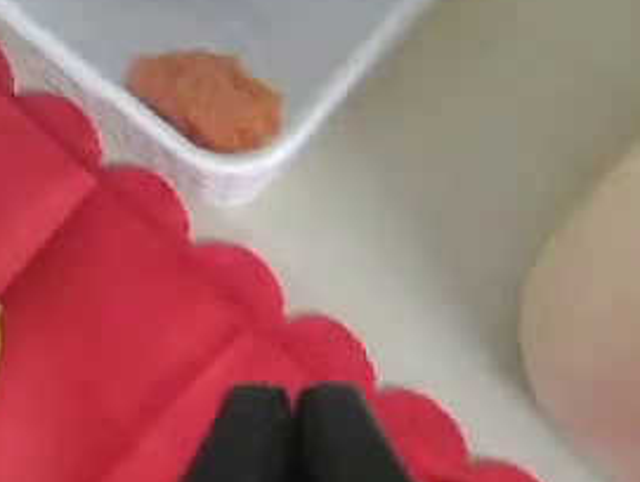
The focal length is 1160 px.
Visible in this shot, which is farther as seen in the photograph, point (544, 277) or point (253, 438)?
point (544, 277)

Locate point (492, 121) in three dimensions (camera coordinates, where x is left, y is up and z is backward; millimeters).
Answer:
(-53, 37, -360)

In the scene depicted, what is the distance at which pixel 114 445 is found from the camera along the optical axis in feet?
1.076

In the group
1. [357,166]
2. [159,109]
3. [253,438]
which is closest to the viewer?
[253,438]

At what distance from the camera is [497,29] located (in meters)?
0.366

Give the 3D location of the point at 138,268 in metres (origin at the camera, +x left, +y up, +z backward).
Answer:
(0.053, -0.008, -0.337)

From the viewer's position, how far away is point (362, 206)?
0.353m

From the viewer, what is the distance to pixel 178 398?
0.332m

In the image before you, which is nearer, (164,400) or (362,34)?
(164,400)

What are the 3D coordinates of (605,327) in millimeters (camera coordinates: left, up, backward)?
(-60, -18, -249)

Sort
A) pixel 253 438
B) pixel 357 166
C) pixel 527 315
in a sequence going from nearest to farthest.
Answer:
1. pixel 253 438
2. pixel 527 315
3. pixel 357 166

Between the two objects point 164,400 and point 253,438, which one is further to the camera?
point 164,400

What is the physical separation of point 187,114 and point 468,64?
0.361ft

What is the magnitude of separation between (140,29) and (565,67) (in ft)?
0.438

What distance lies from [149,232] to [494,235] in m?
0.104

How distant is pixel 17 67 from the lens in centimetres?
34.3

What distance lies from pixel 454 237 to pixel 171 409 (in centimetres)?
9.8

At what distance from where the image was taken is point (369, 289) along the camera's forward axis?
0.349m

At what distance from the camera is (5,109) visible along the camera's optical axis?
33.9cm

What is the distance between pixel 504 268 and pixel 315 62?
0.279ft

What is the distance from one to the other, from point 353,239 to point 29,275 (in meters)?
0.095

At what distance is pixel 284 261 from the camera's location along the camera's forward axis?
0.347 metres

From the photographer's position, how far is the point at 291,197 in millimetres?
351
